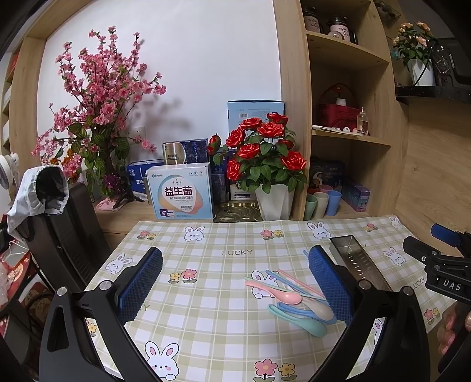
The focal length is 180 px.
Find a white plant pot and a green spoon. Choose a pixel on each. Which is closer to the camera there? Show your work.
White plant pot: at (275, 204), depth ~ 66.5 cm
Green spoon: at (311, 325), depth ~ 28.4 cm
Comparison: 28.4 < 66.5
Answer: green spoon
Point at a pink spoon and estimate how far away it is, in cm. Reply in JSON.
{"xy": [288, 297], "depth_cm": 35.5}
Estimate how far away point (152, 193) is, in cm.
73.8
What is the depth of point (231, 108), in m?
0.78
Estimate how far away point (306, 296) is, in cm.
36.2
